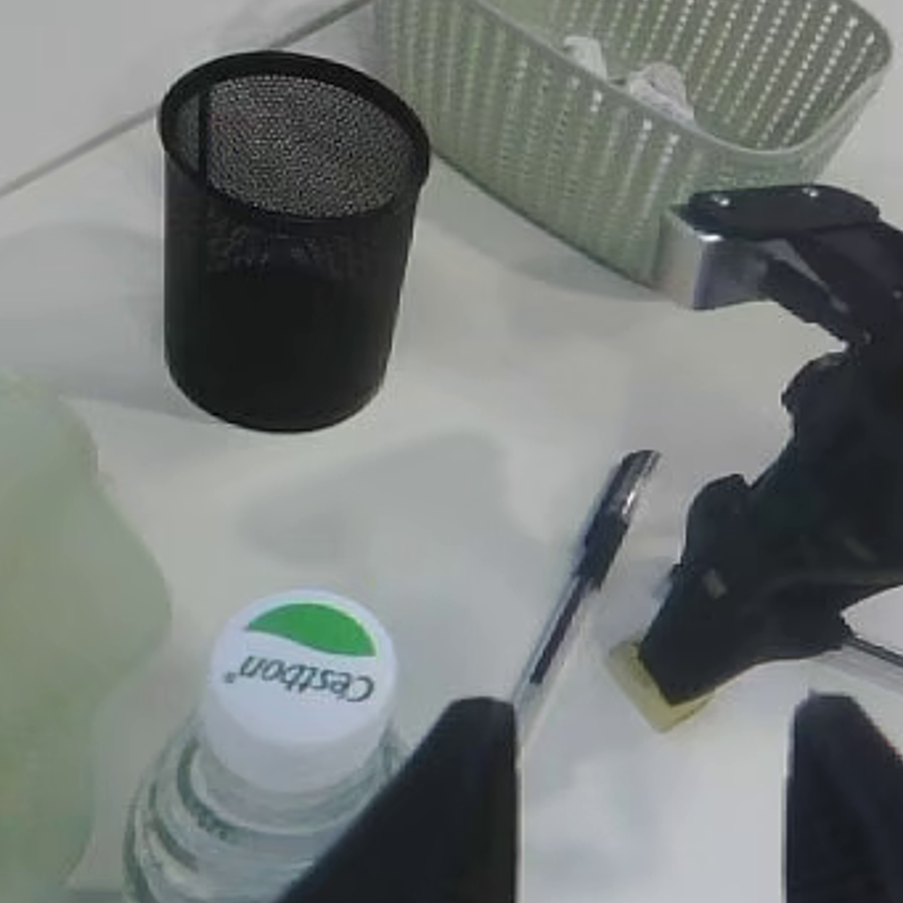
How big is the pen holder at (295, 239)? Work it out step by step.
True size ≈ 13.0 cm
Edges: (293, 54), (293, 432)
Size in the image = 432 - 54 = 378 px
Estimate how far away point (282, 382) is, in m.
0.450
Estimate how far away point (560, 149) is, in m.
0.532
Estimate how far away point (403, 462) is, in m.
0.478
